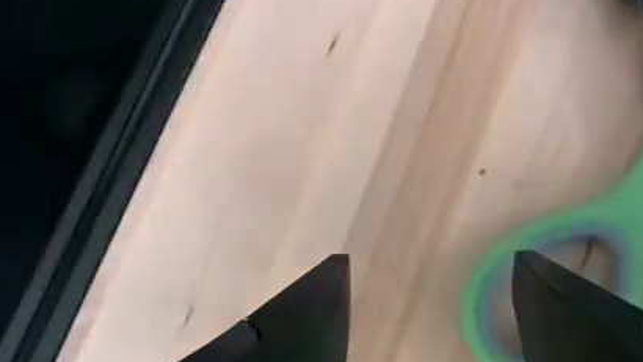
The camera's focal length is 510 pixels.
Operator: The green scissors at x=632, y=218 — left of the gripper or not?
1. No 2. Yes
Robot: 1
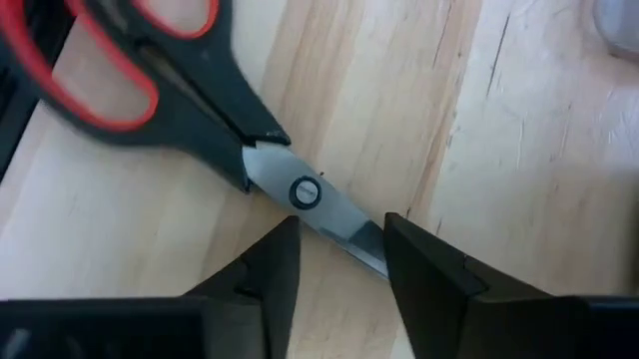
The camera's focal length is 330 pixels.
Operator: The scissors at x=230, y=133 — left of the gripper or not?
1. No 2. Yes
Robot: 2
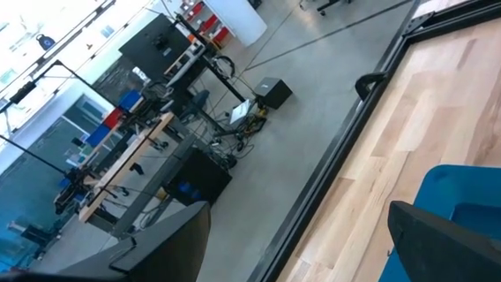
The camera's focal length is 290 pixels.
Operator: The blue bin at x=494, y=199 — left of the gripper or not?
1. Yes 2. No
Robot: 2
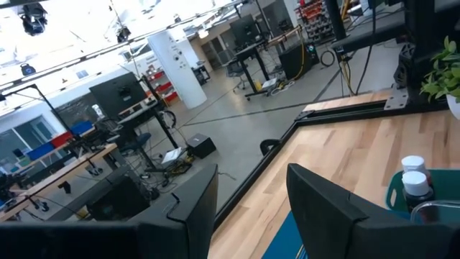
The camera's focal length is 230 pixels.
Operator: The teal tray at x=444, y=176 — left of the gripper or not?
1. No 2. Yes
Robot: 1
